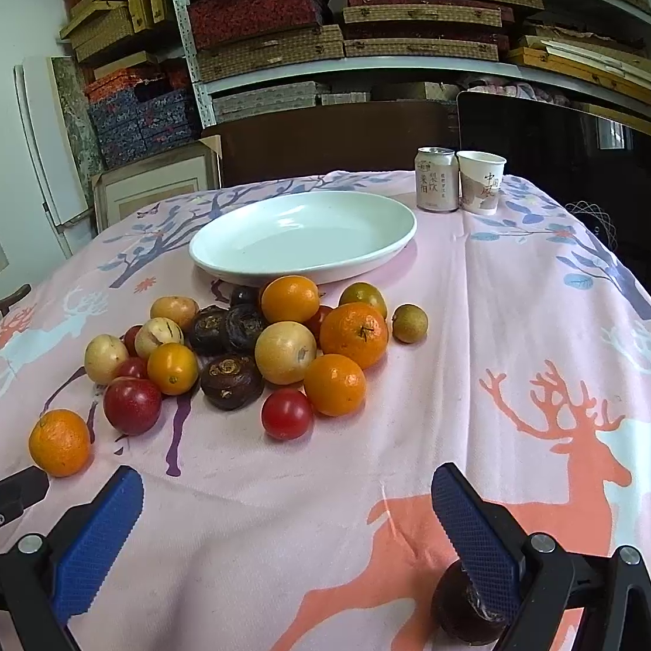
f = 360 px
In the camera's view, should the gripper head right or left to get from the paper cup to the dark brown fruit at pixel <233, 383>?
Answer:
left
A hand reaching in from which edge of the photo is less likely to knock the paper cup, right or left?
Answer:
left
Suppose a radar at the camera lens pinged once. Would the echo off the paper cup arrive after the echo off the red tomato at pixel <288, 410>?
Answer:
yes
